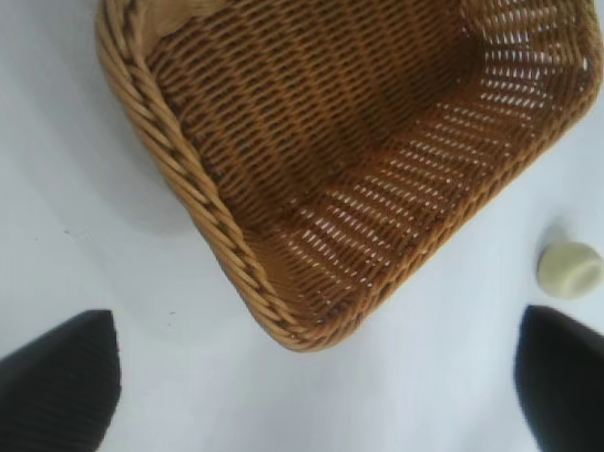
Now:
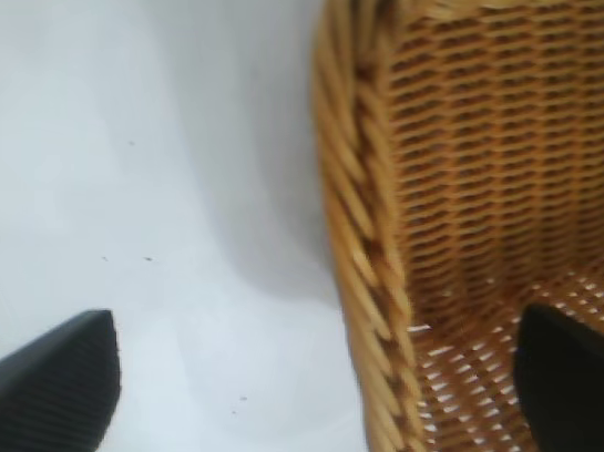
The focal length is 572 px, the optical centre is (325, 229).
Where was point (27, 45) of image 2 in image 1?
out of view
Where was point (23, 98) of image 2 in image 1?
out of view
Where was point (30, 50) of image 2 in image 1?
out of view
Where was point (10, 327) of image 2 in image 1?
out of view
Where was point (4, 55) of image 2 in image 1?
out of view
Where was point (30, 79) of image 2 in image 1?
out of view
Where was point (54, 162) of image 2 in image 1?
out of view
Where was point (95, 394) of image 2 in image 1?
on the gripper
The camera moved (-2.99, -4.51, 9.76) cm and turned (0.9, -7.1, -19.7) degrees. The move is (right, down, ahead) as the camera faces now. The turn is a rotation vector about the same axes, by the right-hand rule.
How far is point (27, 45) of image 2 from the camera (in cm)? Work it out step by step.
Match in image 1: out of view, so can't triangulate
Estimated depth ≈ 16.1 cm
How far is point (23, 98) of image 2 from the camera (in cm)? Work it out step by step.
Match in image 1: out of view, so can't triangulate
Estimated depth ≈ 16.5 cm
